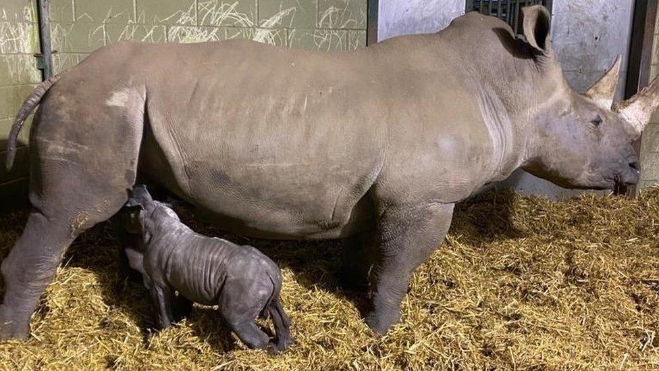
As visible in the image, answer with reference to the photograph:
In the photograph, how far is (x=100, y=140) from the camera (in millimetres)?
3039

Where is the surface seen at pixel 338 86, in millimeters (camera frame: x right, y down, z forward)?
(46, -500, 3184)

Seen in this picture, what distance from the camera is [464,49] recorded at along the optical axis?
11.2 ft

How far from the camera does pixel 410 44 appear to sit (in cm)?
341

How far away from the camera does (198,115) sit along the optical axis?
3088 millimetres

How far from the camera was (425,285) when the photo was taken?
3824 millimetres

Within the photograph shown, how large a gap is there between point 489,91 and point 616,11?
2899 mm

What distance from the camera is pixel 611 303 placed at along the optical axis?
3760 millimetres

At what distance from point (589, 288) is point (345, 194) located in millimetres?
1799

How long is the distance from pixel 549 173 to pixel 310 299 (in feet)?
5.04

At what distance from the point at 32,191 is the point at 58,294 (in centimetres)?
66

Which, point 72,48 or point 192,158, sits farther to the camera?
point 72,48

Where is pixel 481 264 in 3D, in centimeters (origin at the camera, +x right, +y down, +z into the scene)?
(103, 53, 423)

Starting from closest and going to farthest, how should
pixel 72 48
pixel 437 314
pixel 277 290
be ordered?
pixel 277 290
pixel 437 314
pixel 72 48

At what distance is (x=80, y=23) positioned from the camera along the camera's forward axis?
4988 mm

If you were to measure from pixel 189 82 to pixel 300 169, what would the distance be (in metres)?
0.71

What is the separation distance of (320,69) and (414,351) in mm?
1506

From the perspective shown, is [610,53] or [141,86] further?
[610,53]

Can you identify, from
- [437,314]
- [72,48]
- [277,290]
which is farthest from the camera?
[72,48]

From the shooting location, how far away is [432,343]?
3184 mm

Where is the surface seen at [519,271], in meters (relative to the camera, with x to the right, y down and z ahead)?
(1.26, 0.57, 4.17)

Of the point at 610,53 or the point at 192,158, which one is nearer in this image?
the point at 192,158

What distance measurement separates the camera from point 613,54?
18.4 ft
